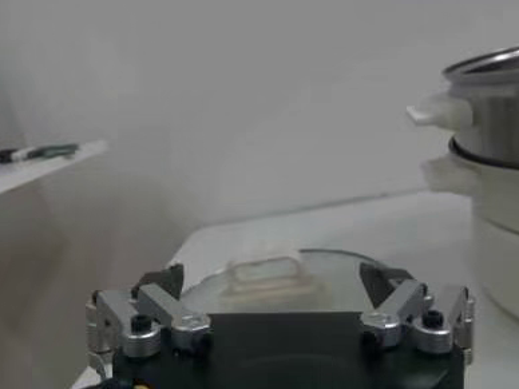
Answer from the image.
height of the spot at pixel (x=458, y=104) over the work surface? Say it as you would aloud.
Eight inches.
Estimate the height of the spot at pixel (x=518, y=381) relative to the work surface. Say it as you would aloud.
Zero inches.
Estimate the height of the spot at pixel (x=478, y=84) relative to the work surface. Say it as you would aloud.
Eight inches.
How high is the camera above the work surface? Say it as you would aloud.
Ten inches.
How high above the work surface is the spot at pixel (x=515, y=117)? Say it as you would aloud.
Seven inches.
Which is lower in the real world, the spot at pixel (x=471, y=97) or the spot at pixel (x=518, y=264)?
The spot at pixel (x=518, y=264).
